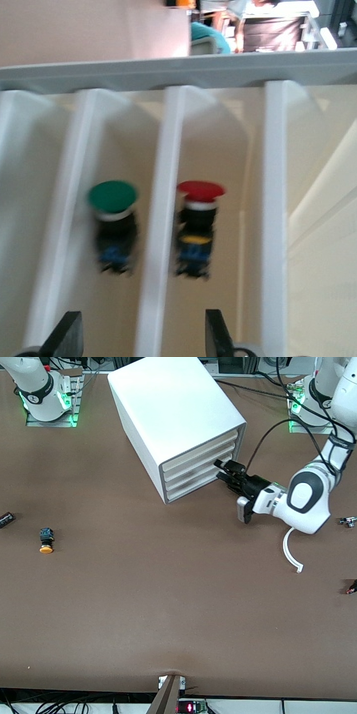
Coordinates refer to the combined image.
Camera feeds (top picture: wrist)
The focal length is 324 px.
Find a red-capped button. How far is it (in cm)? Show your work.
Location: (197, 225)
Edges: (195, 278), (201, 182)
Apparent size = sqrt((201 - 195)**2 + (278 - 182)**2) = 96 px
True size ~ 8.0 cm
Distance from the camera = focal length * true size / apparent size = 324 * 8.0 / 96 = 27.0 cm
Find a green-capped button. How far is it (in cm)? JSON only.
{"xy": [113, 225], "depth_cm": 25.3}
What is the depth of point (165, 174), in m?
0.204
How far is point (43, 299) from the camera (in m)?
0.189
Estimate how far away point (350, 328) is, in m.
0.218
